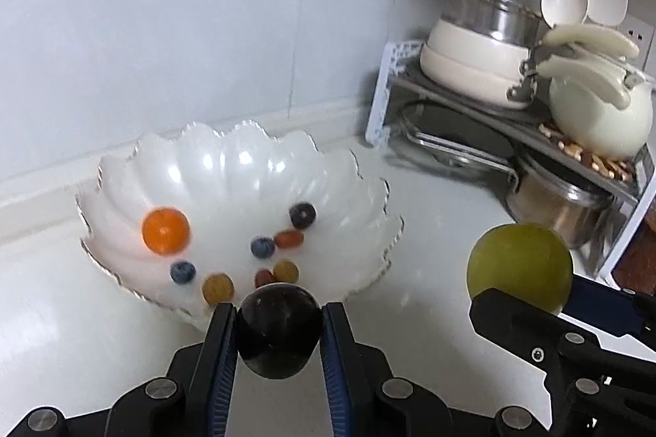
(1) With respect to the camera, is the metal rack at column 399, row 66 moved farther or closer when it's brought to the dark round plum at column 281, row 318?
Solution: closer
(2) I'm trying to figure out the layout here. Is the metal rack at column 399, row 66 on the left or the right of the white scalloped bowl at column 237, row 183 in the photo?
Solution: right
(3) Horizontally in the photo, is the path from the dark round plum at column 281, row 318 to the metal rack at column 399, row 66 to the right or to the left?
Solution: right
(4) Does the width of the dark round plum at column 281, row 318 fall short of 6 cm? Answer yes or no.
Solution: yes
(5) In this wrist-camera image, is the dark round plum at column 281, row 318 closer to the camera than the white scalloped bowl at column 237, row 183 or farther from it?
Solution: closer
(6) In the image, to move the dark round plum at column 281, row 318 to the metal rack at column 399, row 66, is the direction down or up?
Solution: up
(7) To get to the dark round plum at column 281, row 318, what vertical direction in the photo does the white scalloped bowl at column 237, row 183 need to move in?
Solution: down
